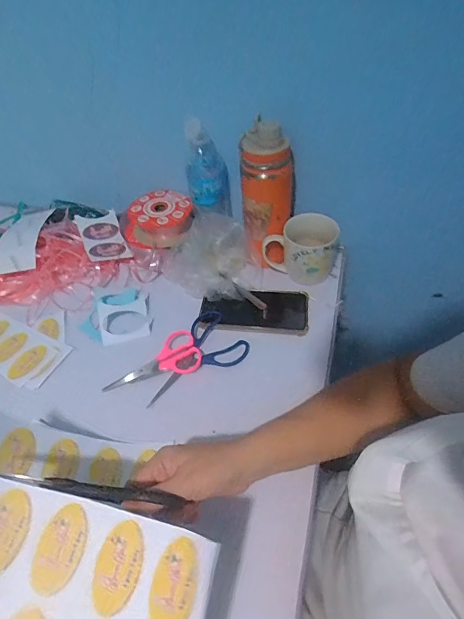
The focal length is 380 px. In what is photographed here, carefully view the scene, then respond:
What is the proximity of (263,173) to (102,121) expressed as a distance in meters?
0.325

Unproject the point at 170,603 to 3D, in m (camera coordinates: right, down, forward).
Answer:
(-0.044, 0.214, 0.278)

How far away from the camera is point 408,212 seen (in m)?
0.564

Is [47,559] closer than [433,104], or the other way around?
[47,559]

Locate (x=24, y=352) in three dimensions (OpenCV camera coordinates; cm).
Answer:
(-32.0, 6.7, 58.8)

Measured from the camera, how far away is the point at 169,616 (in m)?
0.274

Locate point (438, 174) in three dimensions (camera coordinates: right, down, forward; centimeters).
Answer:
(25.1, -16.4, 46.5)

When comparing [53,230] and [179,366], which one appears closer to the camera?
[179,366]

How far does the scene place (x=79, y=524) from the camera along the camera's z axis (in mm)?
313

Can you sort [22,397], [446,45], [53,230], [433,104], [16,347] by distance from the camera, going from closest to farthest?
1. [446,45]
2. [433,104]
3. [22,397]
4. [16,347]
5. [53,230]

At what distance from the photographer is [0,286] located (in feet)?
2.198

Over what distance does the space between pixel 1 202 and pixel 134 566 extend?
86.7 centimetres

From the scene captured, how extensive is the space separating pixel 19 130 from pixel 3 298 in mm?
354

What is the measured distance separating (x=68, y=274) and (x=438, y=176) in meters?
0.596

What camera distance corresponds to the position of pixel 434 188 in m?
0.490

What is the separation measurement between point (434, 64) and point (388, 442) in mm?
273

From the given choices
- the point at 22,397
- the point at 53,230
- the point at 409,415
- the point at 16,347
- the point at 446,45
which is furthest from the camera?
the point at 53,230

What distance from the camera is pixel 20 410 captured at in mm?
523

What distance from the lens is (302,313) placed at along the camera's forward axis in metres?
0.588

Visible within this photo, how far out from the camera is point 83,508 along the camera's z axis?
1.039ft

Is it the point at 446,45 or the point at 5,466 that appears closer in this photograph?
the point at 446,45

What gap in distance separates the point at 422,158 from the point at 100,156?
0.565m

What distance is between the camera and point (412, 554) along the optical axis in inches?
9.44
